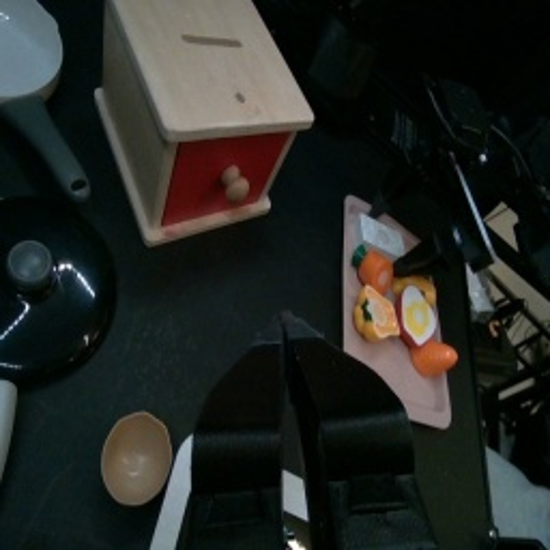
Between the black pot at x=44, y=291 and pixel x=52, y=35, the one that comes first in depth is the black pot at x=44, y=291.
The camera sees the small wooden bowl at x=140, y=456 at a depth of 219 mm.
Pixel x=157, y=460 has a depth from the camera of 219 mm.
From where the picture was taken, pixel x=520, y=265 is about 600 mm away.
